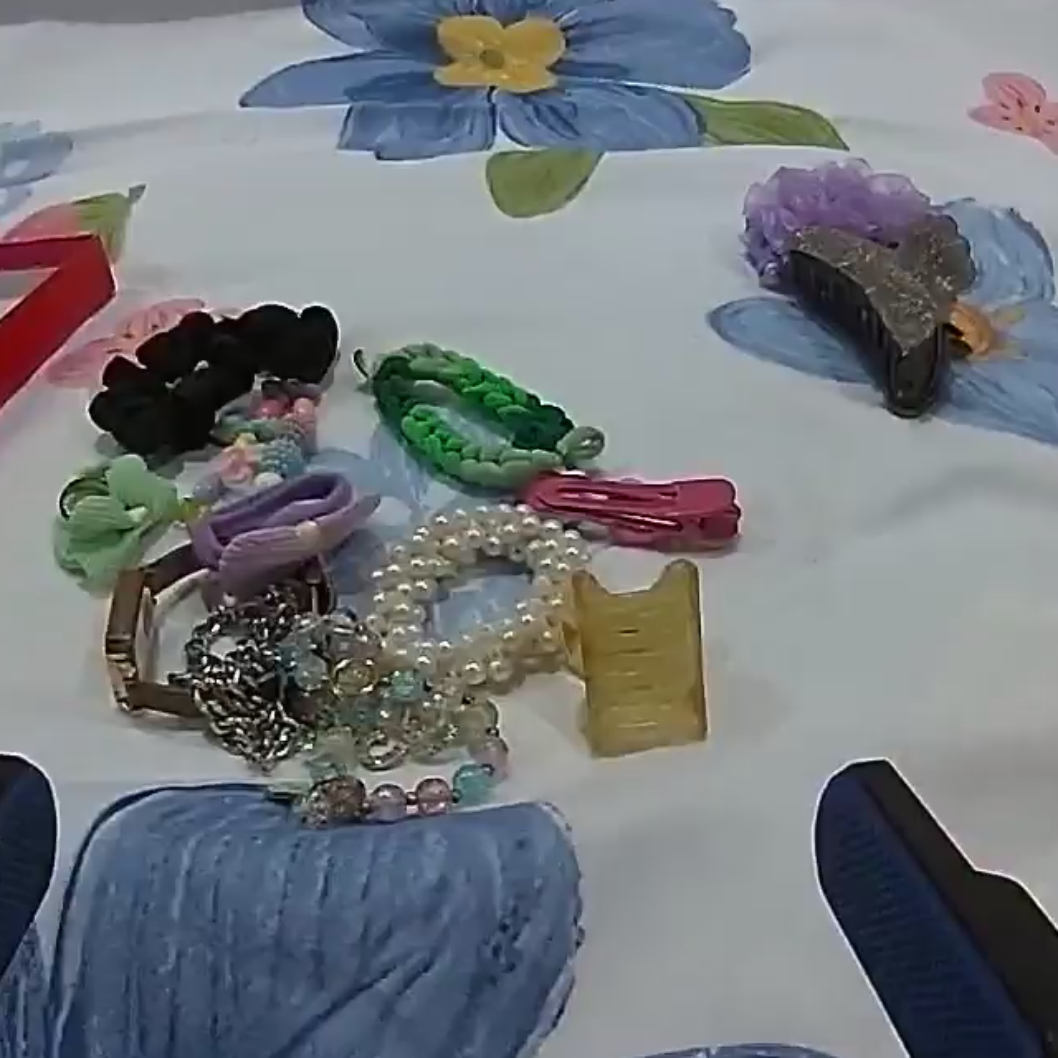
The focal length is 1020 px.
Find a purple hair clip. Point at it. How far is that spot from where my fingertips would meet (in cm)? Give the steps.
Where the fingertips would meet: pixel (436, 764), depth ≈ 12.9 cm
Purple hair clip: pixel (291, 523), depth ≈ 27.8 cm
Forward = object depth − fingertip depth = 27.8 − 12.9 = 14.9 cm
Right of the fingertips ≈ -3.8 cm
Down from the fingertips ≈ -2.6 cm
Total distance = √(forward² + right² + down²) = √(14.9² + (-3.8)² + (-2.6)²) = 15.6 cm
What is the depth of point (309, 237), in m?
0.427
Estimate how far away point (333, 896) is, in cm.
17.0
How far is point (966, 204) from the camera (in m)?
0.387
